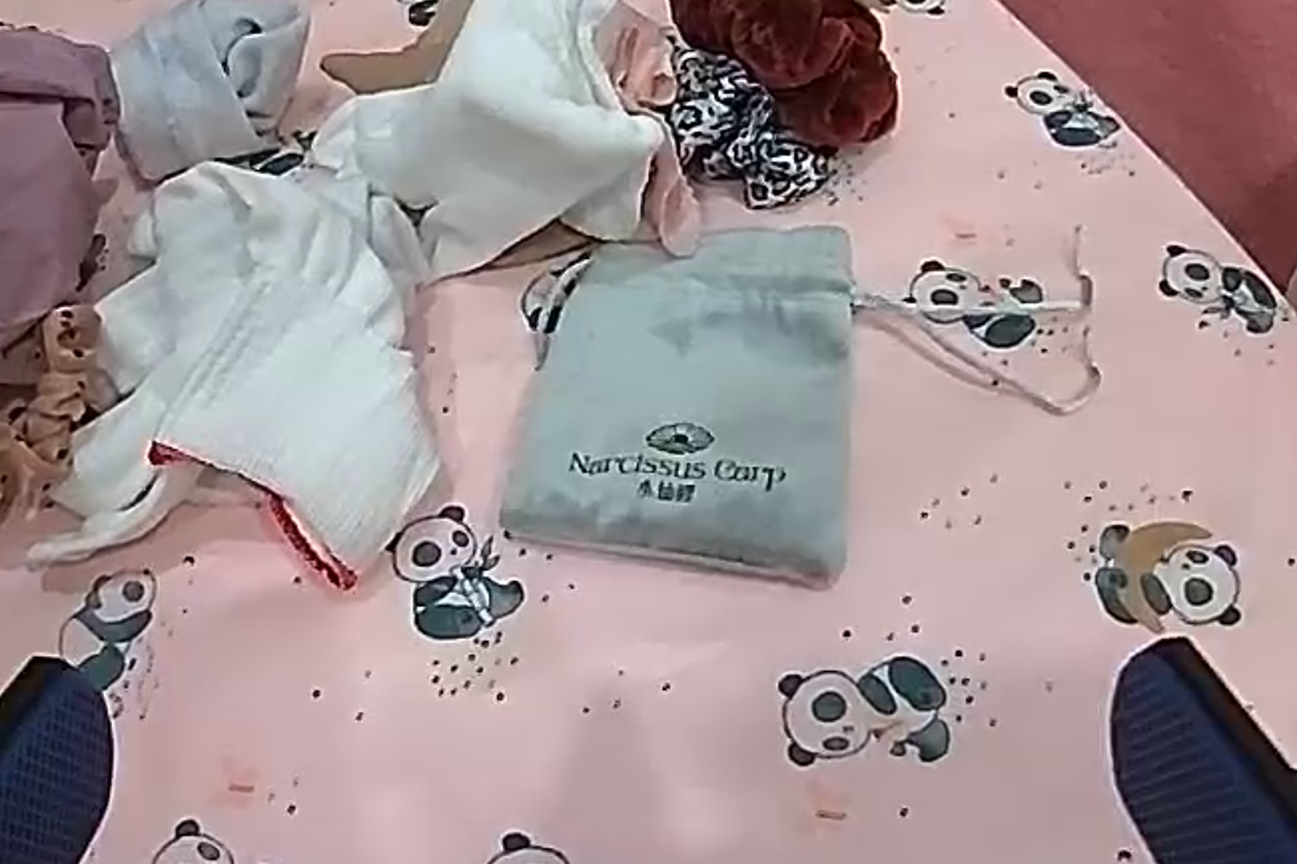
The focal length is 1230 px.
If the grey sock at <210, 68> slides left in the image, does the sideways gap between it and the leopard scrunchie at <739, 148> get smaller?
no

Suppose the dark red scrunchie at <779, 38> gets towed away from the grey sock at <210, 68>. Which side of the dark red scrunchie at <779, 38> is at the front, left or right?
right

